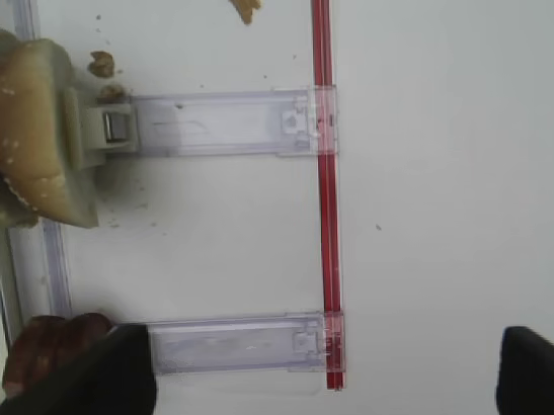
If this photo were rotated 180 degrees, which would then sit nearer the top edge, the meat patties seen at (51, 349) or the bun halves seen at (41, 133)?
the meat patties
If a tool sits on the left side of the meat patties seen at (51, 349) in the camera's view and pushes it sideways, will the meat patties seen at (51, 349) move away from the gripper?
no
If this photo were rotated 180 degrees, which would then sit nearer the top edge, the bun halves seen at (41, 133) or the meat patties seen at (51, 349)?
the meat patties
